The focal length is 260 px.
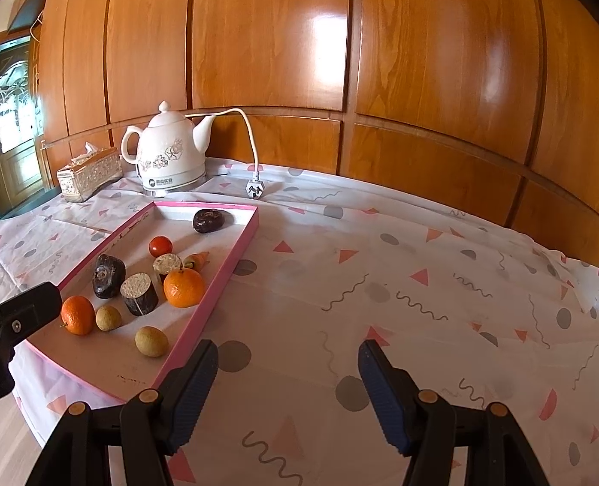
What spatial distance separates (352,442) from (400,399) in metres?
0.115

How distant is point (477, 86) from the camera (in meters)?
0.338

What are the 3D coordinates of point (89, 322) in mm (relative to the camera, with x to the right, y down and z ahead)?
(-196, 69, 179)

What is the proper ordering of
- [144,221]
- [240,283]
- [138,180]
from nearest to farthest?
1. [240,283]
2. [144,221]
3. [138,180]

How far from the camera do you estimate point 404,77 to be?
0.384 metres

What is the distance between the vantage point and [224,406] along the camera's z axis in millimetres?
157

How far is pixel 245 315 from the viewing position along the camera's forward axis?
23.6 cm

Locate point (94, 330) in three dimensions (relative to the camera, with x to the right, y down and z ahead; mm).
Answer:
(-202, 80, 191)

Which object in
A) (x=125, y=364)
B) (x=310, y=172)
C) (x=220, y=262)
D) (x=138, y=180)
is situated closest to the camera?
(x=125, y=364)

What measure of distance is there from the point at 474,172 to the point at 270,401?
0.515m

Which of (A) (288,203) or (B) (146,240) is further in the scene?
(A) (288,203)

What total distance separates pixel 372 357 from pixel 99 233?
0.461 meters

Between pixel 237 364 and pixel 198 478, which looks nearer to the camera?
pixel 198 478

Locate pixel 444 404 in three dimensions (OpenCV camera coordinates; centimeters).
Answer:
(4.6, 4.9, 6.1)

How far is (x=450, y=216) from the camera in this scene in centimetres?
45.6

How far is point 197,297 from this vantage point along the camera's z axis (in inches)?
8.86

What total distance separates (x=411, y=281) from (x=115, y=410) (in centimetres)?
31.7

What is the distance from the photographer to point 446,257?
13.83 inches

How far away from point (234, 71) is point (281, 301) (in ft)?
1.650

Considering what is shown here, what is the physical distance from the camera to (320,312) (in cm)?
24.9

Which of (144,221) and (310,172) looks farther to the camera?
(310,172)

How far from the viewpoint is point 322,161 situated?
0.525 metres

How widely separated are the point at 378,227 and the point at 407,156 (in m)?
0.184
